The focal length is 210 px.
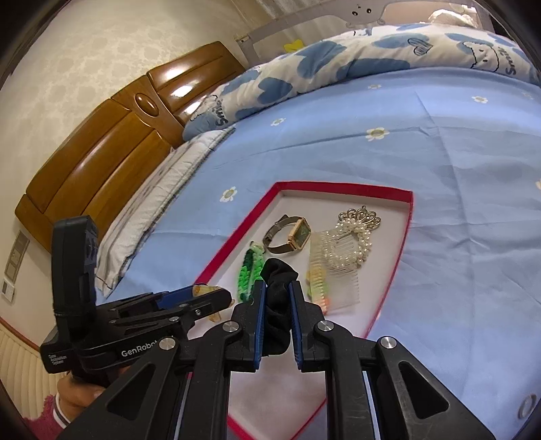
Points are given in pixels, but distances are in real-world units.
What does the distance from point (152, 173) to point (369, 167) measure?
0.935 metres

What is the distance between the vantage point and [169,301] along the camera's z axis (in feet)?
0.604

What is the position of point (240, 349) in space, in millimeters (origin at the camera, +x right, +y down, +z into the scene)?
(-13, 44, 70)

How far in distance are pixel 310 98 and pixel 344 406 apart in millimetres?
762

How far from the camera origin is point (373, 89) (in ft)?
1.470

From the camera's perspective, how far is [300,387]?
0.145m

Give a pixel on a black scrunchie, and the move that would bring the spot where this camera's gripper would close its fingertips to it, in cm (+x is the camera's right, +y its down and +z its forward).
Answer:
[278, 298], offset (0.1, 0.3, -0.9)

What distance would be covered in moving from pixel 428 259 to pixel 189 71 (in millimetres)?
1513

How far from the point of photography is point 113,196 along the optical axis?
2.442ft

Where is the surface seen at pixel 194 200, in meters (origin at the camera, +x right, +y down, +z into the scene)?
(-0.209, -0.082, 0.507)

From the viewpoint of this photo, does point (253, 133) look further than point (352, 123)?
Yes

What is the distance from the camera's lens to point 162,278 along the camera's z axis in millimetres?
354

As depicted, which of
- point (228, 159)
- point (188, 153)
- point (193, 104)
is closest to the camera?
point (228, 159)

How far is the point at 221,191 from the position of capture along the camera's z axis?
456 millimetres

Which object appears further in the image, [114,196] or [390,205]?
[114,196]

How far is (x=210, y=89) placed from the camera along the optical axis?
109.2 centimetres

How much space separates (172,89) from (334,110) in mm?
1032

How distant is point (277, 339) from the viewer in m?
0.116

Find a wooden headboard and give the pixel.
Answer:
[101,162]
